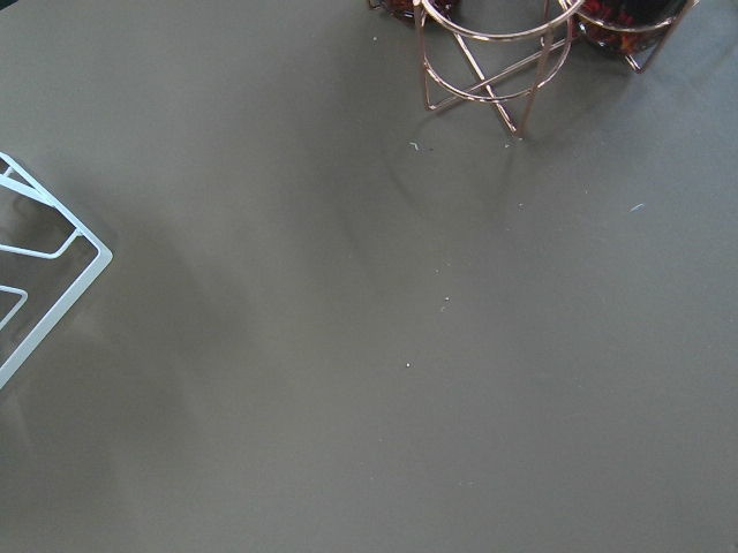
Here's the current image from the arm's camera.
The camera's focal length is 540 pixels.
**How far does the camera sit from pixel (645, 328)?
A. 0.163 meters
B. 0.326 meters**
B

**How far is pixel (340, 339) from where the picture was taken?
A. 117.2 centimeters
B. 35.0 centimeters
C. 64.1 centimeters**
B

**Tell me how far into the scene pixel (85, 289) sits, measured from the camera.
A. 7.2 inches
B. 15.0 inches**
B

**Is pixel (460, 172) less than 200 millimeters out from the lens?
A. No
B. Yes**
A

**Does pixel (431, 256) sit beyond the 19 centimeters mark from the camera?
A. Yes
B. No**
A

